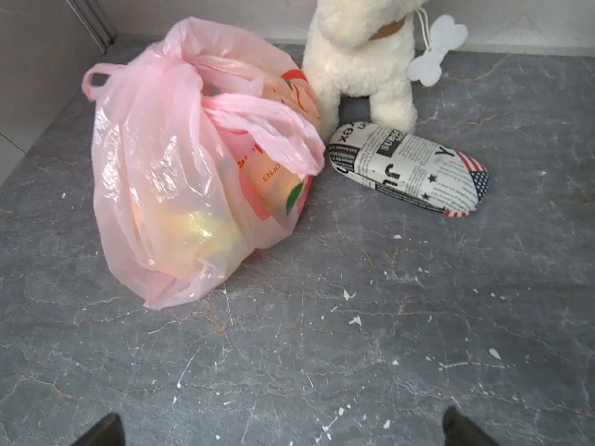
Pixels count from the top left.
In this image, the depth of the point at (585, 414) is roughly 22.7 centimetres.
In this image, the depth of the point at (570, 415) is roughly 22.8 centimetres.
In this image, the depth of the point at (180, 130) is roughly 23.6 centimetres.
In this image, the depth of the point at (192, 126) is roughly 23.4 centimetres.
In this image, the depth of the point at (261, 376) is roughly 28.6 centimetres.
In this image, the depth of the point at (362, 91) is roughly 34.4 centimetres.
